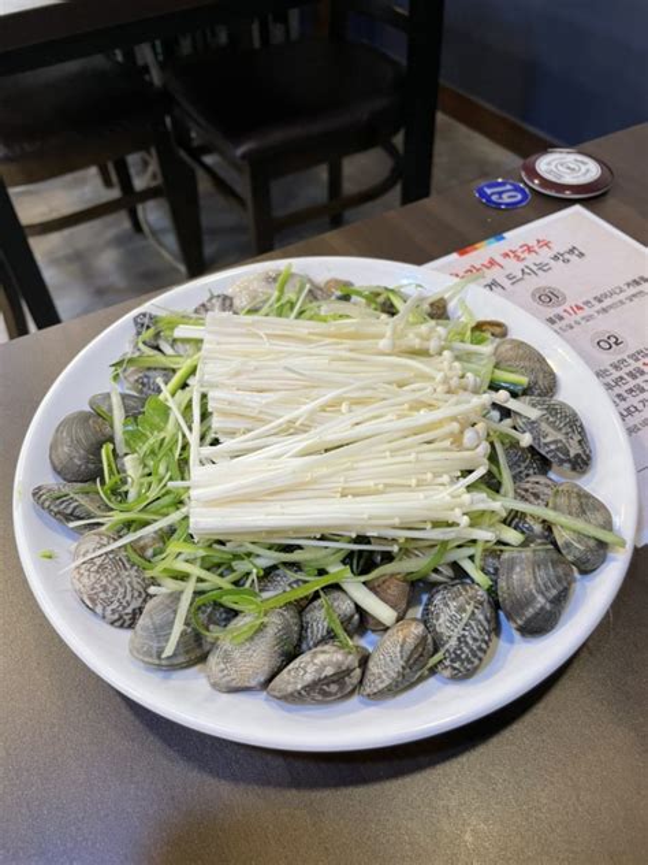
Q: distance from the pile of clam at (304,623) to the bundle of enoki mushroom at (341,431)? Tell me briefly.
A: Somewhere around 9.9 centimetres.
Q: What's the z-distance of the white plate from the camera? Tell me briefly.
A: 44.4 centimetres.
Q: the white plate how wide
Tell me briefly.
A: It measures about 26.2 centimetres.
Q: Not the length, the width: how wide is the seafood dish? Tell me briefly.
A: 27.8 centimetres
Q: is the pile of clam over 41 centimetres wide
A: no
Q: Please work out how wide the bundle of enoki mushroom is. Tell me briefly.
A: Roughly 13.2 centimetres.
